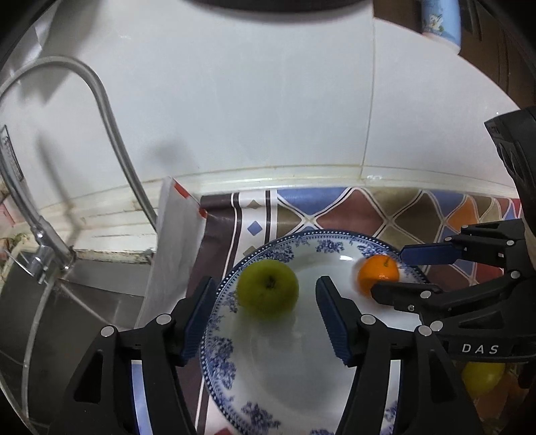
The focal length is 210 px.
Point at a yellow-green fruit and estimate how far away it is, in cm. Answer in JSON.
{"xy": [267, 286], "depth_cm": 14.5}
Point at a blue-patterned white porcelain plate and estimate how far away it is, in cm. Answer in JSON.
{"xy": [276, 376], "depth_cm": 12.6}
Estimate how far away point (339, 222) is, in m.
0.235
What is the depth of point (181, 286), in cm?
18.7
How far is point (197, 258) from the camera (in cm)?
21.5
